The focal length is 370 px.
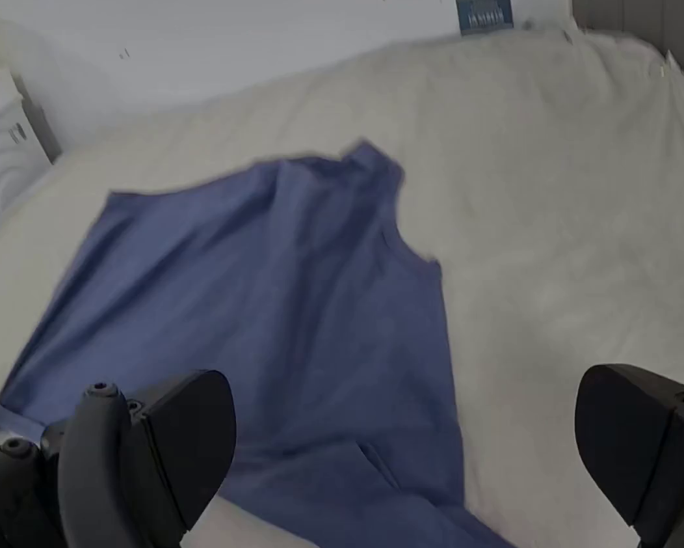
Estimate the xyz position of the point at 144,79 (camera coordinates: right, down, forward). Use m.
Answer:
(-0.788, -0.681, 1.161)

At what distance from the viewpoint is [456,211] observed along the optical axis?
39.0cm

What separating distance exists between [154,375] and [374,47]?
109.1 cm

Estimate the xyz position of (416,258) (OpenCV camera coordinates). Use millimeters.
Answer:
(75, -15, 368)

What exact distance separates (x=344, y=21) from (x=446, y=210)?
0.913 m

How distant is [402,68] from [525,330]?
71.7 centimetres

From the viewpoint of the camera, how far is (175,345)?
386mm

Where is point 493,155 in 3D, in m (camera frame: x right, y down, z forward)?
(0.195, -0.151, 0.432)

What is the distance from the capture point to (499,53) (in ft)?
2.217

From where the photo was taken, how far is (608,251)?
28.8 cm

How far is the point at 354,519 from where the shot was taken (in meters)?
0.222

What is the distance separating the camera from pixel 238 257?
1.481 ft

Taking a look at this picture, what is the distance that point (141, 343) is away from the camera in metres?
0.402

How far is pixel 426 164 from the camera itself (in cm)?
46.2

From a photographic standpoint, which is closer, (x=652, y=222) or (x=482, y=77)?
(x=652, y=222)

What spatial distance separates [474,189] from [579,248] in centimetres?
14.7

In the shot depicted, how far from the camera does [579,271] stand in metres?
0.290

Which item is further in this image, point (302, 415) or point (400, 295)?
point (400, 295)

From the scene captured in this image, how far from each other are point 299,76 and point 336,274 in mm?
824

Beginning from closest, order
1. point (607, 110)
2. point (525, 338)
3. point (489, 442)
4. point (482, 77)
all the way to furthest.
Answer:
point (489, 442)
point (525, 338)
point (607, 110)
point (482, 77)

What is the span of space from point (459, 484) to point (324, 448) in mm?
101

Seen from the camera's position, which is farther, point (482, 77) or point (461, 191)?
point (482, 77)

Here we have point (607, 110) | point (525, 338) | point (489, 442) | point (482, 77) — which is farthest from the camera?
point (482, 77)
